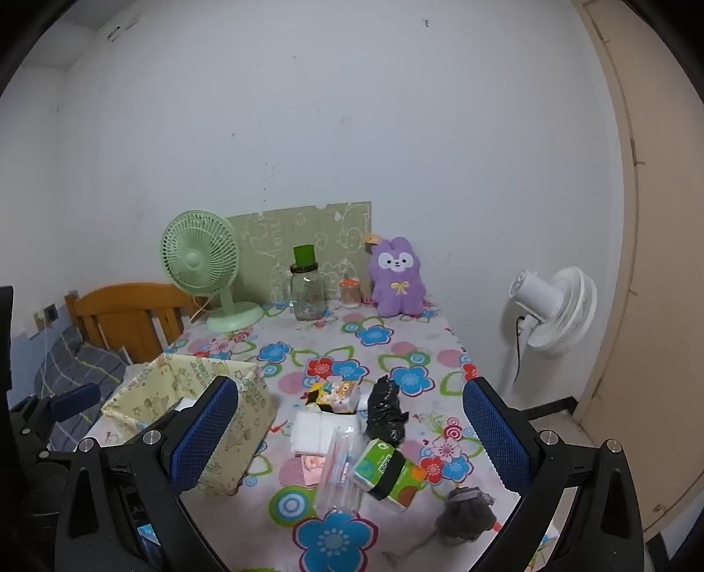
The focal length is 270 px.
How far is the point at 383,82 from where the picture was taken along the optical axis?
1.886 ft

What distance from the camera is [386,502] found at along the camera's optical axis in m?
0.218

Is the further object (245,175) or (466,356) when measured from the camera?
(245,175)

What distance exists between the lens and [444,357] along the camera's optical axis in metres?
0.481

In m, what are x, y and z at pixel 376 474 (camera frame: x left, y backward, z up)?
(-0.026, -0.228, -0.171)

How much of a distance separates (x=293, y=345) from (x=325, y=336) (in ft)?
0.245

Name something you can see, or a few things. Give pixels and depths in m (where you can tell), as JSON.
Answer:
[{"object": "clear plastic packet", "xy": [339, 475]}, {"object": "jar", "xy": [307, 293], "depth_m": 0.662}]

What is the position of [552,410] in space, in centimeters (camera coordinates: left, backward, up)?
(-103.6, -101.6, -55.5)

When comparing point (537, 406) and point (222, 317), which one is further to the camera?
point (537, 406)

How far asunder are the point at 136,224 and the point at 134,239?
0.189 feet

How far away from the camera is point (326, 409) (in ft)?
1.198

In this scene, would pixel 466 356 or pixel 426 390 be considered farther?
pixel 466 356

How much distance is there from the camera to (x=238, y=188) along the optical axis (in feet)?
2.284

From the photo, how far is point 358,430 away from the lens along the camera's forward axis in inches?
12.57

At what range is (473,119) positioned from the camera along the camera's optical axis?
1.979ft

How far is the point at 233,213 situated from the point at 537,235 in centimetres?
96.9

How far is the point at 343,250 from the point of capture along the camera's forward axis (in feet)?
2.506

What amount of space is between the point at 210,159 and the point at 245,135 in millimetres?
130
